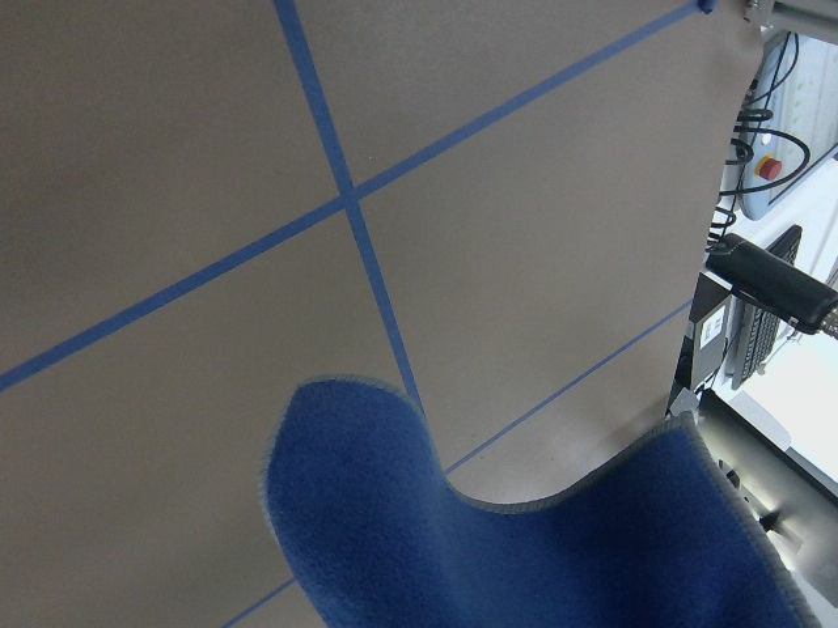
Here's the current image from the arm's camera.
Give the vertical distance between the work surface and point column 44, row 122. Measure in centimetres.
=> 0.0
